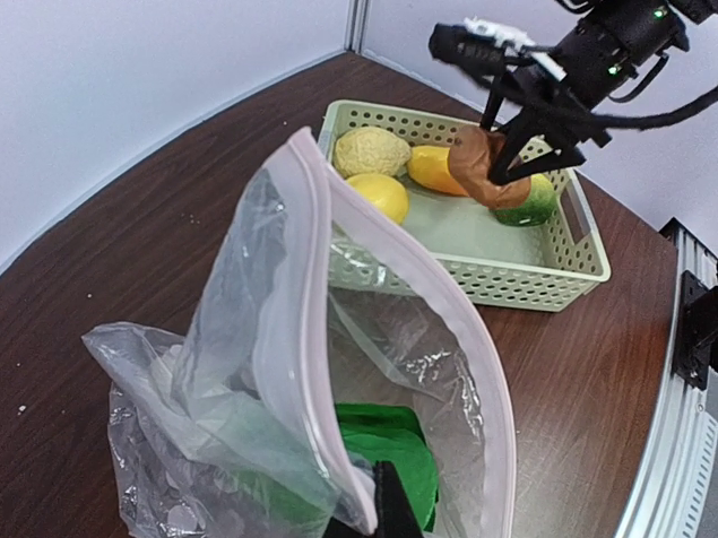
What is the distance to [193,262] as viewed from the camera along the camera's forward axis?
1.198ft

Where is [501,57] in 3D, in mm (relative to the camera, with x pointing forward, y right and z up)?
(220, 96, 145)

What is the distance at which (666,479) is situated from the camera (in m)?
0.276

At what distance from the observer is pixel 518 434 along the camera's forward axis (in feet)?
0.994

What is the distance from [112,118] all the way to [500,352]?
1.740 ft

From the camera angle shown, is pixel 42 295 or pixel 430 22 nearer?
pixel 42 295

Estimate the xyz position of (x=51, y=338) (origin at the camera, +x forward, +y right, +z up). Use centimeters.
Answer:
(29.6, -31.4, -6.7)

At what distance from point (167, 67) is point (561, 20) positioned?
57.7cm

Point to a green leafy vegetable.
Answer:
(389,456)

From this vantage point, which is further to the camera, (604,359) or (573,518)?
(604,359)

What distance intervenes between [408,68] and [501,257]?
47.5 cm

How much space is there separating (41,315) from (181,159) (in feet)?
0.850

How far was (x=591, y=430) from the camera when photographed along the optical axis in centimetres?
30.9

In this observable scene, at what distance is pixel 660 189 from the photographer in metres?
0.505

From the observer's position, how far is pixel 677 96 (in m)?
0.394

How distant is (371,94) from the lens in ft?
1.885

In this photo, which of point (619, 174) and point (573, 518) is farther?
point (619, 174)

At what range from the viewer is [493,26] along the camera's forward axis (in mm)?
206
